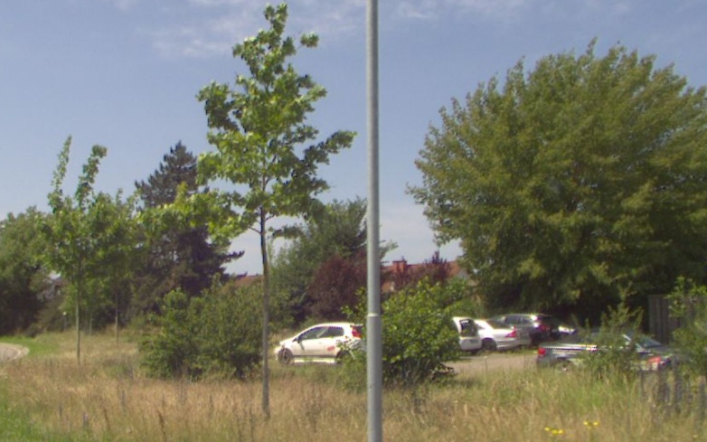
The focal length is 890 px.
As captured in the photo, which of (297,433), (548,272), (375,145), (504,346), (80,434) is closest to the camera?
(375,145)

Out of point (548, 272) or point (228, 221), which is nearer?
point (228, 221)

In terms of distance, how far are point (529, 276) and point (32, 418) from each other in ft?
105

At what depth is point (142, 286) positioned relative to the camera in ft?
223

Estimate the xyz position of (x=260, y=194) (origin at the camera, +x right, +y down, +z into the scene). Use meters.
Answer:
(-1.37, -0.37, 13.09)

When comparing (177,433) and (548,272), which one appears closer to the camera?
(177,433)

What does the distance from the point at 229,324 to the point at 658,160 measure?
26.4 meters

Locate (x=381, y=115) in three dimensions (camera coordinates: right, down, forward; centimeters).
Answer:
(22, -91, 834)

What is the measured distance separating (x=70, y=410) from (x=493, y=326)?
2633 centimetres

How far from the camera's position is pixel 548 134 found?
40862mm

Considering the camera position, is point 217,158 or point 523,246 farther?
point 523,246

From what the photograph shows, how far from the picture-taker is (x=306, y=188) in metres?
13.0

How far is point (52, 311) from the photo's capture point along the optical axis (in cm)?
7425

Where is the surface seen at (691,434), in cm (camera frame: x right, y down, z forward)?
(327, 203, 912)

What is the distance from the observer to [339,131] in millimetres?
13431

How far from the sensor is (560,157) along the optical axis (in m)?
41.4

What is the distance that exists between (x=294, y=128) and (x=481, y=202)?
30450mm

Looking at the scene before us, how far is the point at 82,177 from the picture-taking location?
88.2ft

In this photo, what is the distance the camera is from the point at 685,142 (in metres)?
42.9

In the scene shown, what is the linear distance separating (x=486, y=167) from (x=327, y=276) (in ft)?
41.2

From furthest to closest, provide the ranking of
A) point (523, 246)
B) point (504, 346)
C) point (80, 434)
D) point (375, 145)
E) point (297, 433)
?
1. point (523, 246)
2. point (504, 346)
3. point (80, 434)
4. point (297, 433)
5. point (375, 145)

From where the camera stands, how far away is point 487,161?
41.6m

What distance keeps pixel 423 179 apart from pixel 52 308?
40666mm
